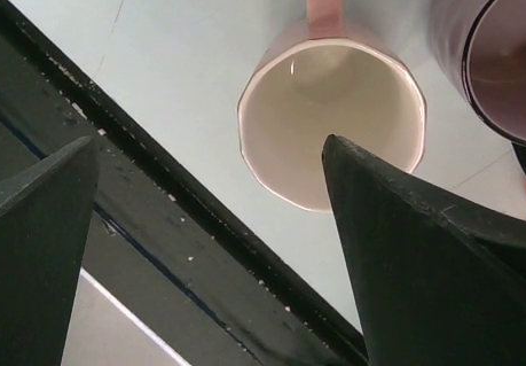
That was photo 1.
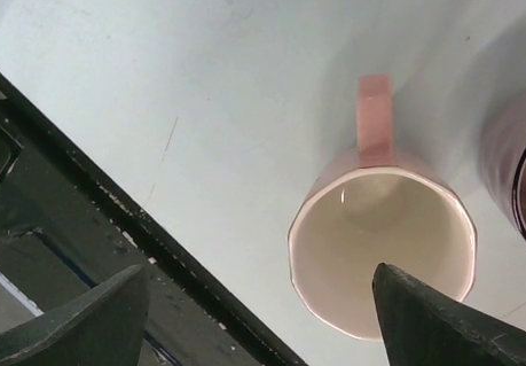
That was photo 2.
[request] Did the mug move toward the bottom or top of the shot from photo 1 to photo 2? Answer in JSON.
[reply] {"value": "bottom"}
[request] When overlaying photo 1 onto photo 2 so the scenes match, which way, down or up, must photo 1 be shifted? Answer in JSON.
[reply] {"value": "down"}
